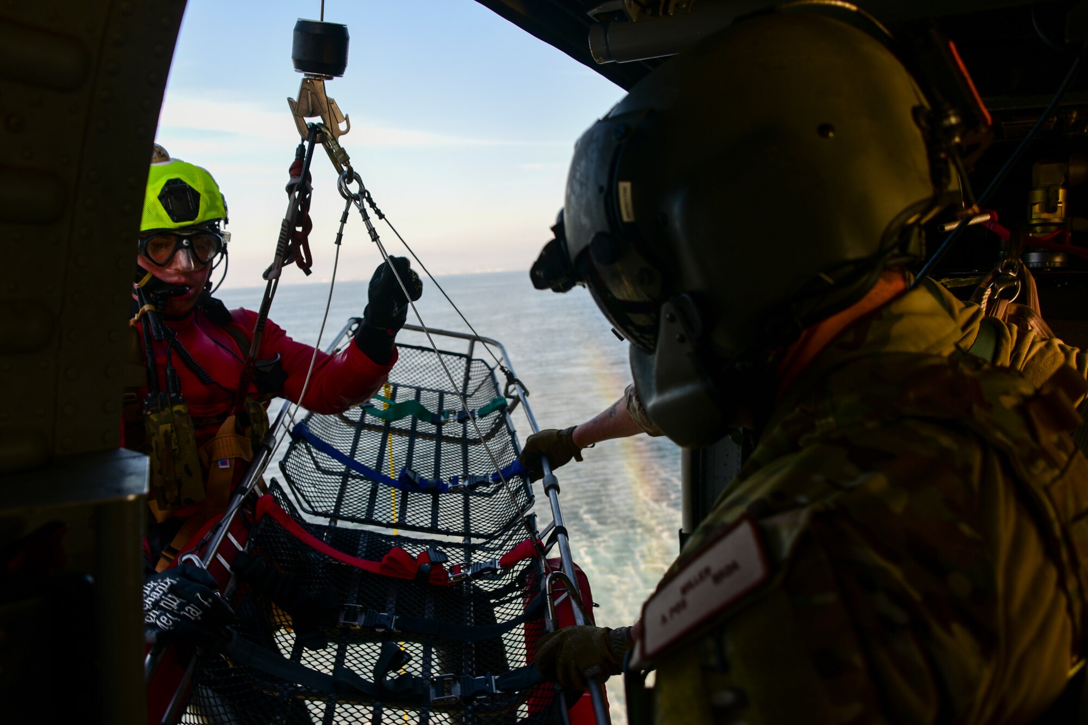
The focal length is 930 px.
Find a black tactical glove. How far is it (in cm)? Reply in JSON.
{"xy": [386, 308], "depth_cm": 181.6}
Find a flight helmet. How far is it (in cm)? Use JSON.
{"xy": [746, 205], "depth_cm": 76.3}
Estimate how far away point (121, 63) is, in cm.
73.1
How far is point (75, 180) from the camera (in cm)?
73.2
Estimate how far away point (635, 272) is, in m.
0.82
